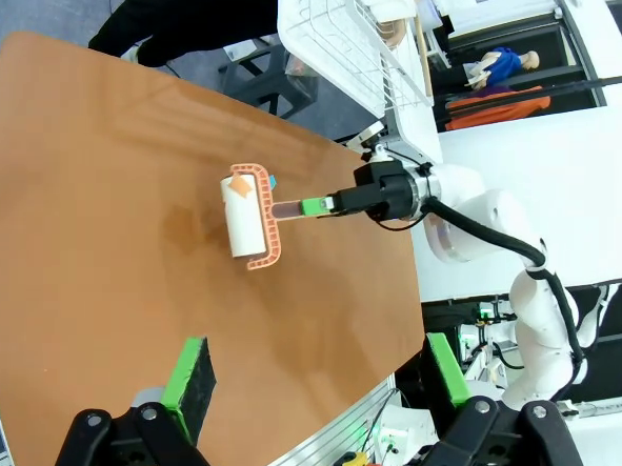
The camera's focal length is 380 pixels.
Q: What's the range from the camera to the spot at pixel x=289, y=166? Reply in plain English.
A: I'd say 712 millimeters.
Q: distance the spot at pixel x=453, y=438 and the spot at pixel x=216, y=168
Reply in plain English.
A: approx 512 millimeters
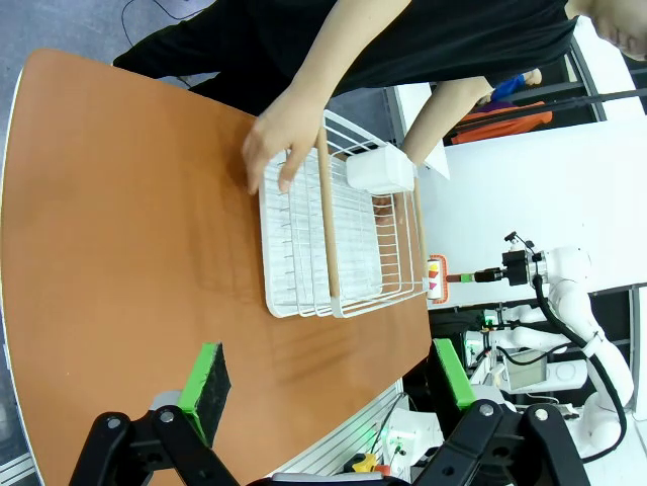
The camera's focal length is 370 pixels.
Q: What's the range from the camera to the spot at pixel x=303, y=270? Reply in plain English.
A: I'd say 662 millimeters.
Q: distance the spot at pixel x=336, y=376 and the spot at pixel x=55, y=223
Reply in plain English.
A: approx 565 millimeters
